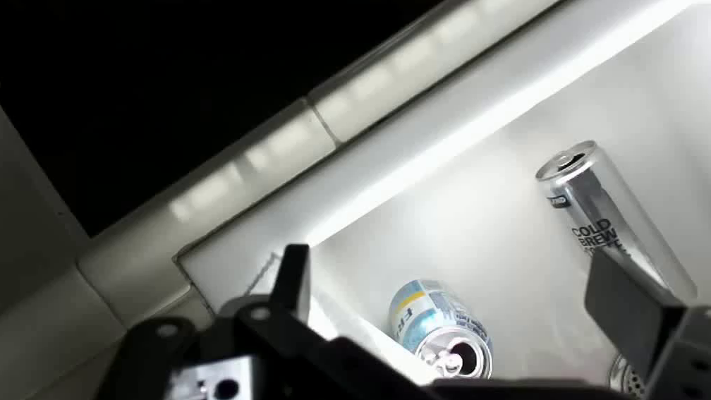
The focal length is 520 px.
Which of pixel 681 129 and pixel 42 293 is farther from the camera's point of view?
pixel 681 129

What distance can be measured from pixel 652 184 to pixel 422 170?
28.9 cm

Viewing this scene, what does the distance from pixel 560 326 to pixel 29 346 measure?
16.54 inches

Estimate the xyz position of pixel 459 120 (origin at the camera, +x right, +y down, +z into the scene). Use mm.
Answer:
(52, -40, 262)

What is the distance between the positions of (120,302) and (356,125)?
0.527ft

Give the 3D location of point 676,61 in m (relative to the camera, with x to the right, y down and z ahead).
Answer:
(0.269, -0.117, 0.439)

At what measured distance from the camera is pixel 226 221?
0.276 m

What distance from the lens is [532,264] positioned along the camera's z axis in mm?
469

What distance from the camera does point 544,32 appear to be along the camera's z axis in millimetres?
255

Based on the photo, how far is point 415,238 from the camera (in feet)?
1.527

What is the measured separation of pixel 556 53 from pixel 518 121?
203 millimetres

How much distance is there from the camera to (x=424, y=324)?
363 millimetres

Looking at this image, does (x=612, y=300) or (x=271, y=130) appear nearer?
(x=612, y=300)

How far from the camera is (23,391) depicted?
29.1cm

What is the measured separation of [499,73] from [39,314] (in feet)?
0.909

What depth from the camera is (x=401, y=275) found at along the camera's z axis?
1.546 ft

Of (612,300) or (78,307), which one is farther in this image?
(78,307)

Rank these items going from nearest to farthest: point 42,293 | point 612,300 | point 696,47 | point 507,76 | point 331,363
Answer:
point 331,363 < point 612,300 < point 507,76 < point 42,293 < point 696,47

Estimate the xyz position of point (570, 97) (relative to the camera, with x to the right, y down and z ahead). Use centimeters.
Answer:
(18.6, -8.8, 45.1)

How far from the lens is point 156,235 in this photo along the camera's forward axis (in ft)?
0.899

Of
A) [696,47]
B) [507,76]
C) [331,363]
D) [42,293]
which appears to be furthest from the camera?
[696,47]

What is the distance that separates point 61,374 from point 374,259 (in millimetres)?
261

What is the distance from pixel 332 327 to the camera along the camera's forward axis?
10.98 inches
